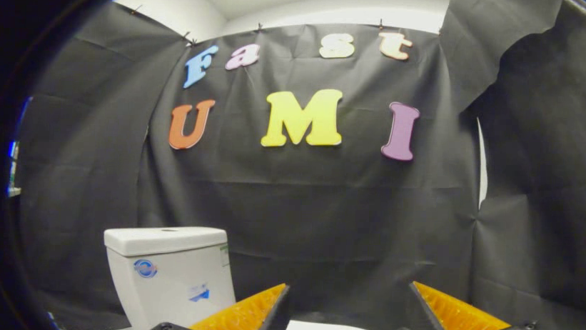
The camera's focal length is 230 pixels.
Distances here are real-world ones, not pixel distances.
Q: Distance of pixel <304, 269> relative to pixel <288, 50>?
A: 137.8 cm
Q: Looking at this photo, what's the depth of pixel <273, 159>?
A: 110.4 cm
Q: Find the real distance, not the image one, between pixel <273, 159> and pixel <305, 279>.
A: 69.1 cm
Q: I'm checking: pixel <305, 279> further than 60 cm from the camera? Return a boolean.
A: true
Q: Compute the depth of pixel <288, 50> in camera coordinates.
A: 120.9 cm
